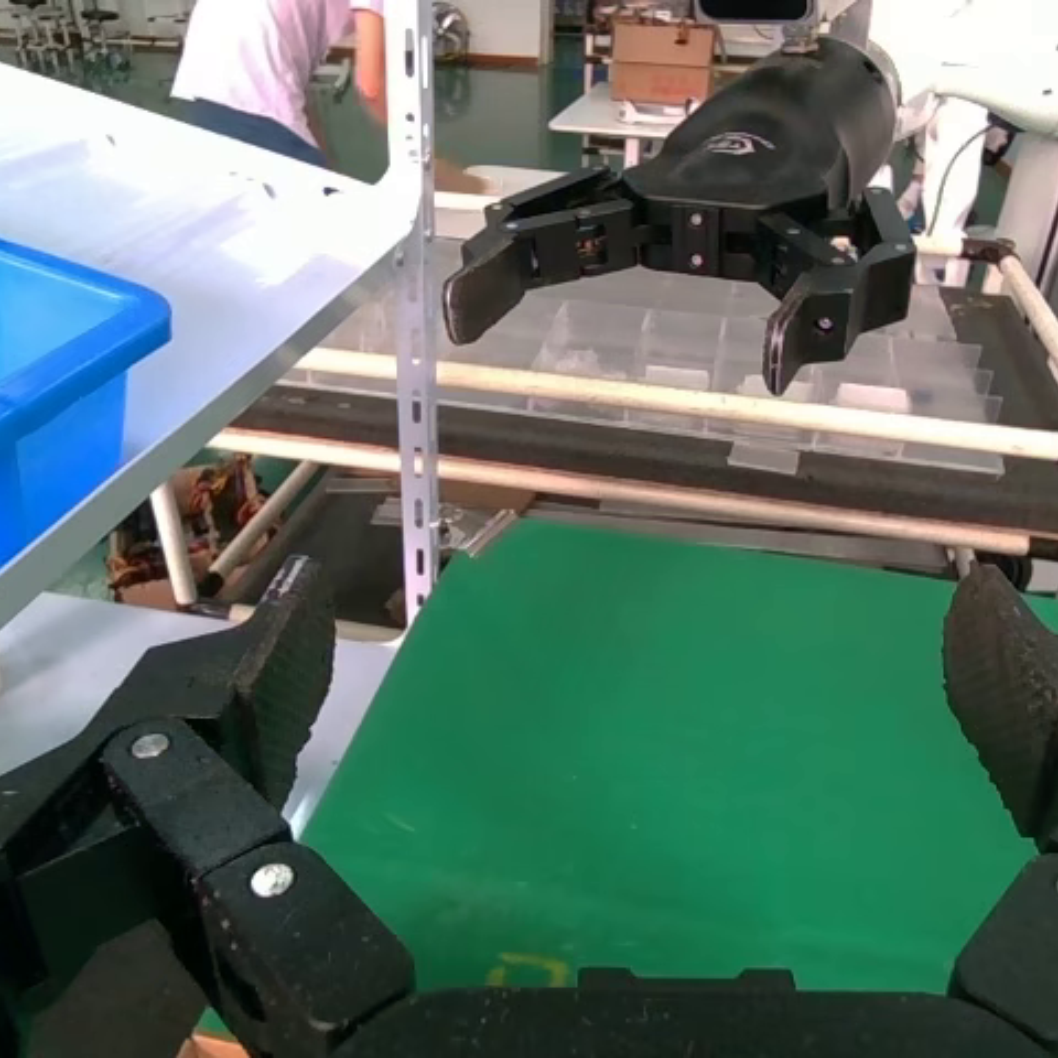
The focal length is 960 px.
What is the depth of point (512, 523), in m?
0.811
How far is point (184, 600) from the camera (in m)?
1.210
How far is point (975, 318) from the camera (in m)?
1.262
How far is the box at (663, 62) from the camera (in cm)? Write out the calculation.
Physical size ≈ 32.9 cm
Edges: (614, 60), (710, 65)
Apparent size = sqrt((710 - 614)^2 + (65 - 60)^2) = 96 px
Distance from the camera = focal length * physical size / apparent size = 960 * 32.9 / 96 = 329.0 cm
